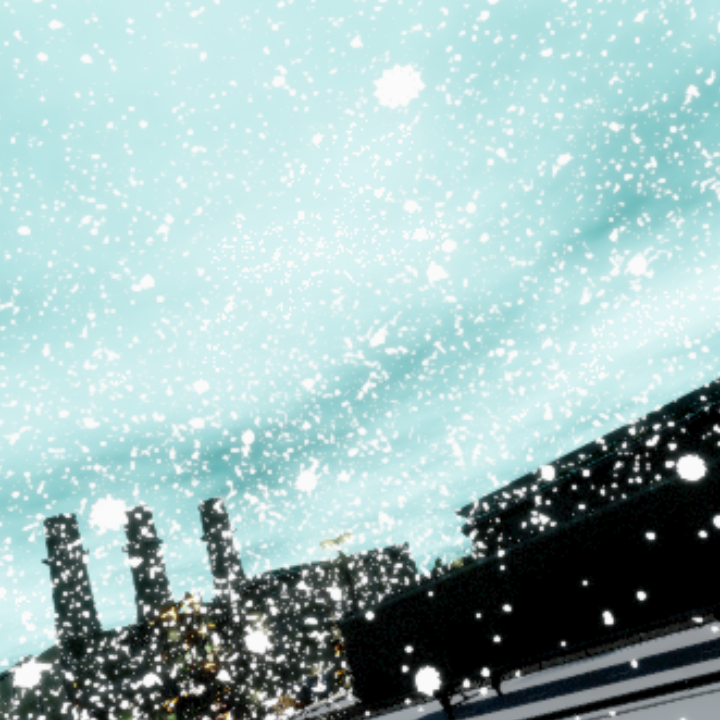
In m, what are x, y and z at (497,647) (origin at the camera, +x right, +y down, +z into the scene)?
(3.66, 7.56, 17.57)

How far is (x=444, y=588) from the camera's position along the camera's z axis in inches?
748

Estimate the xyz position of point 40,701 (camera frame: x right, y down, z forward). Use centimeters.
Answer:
(-3607, 3958, 8160)

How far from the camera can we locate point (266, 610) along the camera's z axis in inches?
3067

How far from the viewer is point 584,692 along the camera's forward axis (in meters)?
15.3

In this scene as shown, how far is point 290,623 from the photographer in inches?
3099

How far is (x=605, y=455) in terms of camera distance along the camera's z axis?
150 feet

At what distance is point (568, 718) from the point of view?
13957 mm

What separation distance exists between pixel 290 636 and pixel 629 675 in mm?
68436

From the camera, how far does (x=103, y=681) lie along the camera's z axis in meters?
79.2

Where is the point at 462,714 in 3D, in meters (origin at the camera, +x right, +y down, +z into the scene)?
(3.03, 10.29, 19.39)

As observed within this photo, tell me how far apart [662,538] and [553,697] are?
16.8ft

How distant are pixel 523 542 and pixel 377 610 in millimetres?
6075

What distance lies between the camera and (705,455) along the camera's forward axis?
1343 inches

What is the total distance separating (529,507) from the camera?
49784 mm
